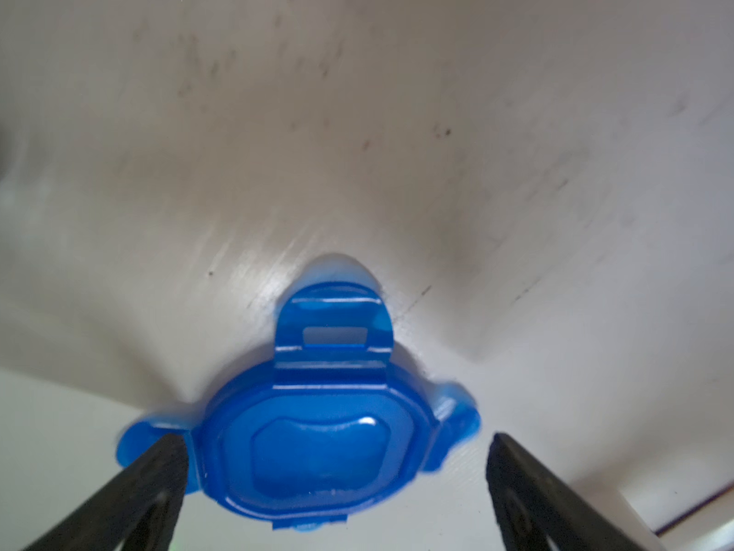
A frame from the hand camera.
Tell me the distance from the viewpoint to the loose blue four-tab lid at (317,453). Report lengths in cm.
10.5 centimeters
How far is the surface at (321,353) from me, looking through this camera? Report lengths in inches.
3.5 inches
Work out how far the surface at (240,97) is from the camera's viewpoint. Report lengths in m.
0.056 meters
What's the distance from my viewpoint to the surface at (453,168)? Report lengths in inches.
3.0 inches
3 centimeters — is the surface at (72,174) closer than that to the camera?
nope
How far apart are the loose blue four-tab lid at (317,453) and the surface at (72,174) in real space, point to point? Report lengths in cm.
10.0 centimeters
